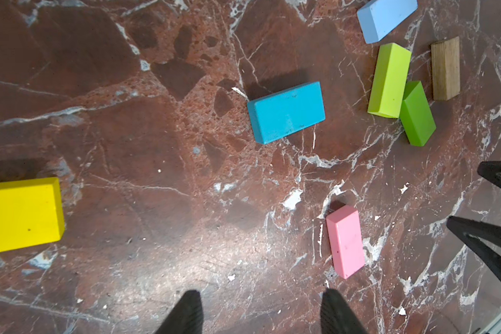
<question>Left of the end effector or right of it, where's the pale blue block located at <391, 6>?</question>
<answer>right</answer>
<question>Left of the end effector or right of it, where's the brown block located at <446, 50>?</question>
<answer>right</answer>
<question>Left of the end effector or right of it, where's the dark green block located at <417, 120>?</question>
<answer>right</answer>
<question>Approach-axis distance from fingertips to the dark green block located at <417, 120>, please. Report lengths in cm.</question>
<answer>19.8 cm</answer>
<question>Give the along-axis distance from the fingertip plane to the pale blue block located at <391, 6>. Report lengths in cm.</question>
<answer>19.8 cm</answer>
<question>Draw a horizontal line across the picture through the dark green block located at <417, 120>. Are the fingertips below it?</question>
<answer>yes</answer>
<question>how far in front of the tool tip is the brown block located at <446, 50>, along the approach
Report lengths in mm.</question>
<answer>234 mm</answer>
